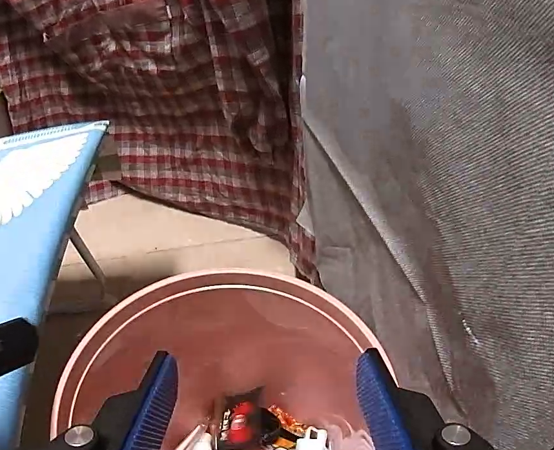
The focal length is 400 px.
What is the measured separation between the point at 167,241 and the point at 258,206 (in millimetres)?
198

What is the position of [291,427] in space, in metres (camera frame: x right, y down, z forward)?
(0.017, 0.225, 0.404)

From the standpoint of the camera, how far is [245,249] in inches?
28.85

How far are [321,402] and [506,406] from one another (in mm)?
276

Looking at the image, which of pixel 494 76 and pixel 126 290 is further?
pixel 126 290

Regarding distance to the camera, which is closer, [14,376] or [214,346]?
[14,376]

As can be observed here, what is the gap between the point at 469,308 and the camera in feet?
0.467

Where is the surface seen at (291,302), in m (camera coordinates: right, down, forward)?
(0.012, 0.064, 0.323)

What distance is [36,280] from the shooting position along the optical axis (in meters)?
0.266

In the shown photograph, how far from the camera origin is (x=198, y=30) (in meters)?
0.458

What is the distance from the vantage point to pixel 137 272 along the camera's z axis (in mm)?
704

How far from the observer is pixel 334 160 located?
0.326 meters

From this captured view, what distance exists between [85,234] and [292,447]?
0.629 m

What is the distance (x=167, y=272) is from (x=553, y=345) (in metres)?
0.672

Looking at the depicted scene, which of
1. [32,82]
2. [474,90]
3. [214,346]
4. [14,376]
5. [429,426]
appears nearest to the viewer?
[429,426]

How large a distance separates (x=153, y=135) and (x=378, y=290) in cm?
59.9

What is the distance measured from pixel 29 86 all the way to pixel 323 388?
814 mm

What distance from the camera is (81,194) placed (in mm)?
368

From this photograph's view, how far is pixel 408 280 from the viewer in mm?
222

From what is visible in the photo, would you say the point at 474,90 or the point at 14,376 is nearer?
the point at 474,90

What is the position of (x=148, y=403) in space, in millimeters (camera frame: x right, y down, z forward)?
(-32, 44, 87)

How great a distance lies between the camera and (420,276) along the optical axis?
0.663 ft

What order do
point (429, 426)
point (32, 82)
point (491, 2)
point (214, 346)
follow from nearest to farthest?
point (429, 426) < point (491, 2) < point (214, 346) < point (32, 82)
